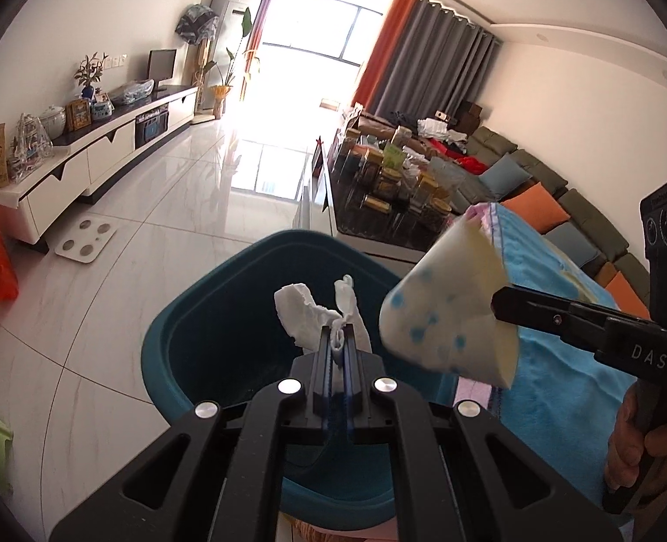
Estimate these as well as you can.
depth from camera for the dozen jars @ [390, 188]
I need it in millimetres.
1007mm from the camera.

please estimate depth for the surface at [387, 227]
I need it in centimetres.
Looks like 92cm.

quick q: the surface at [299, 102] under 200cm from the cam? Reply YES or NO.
NO

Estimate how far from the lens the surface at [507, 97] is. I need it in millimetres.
That's 2268mm.

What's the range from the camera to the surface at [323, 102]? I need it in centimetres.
Its depth is about 318cm.

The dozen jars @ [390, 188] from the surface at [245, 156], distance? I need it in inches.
Roughly 58in in a straight line.

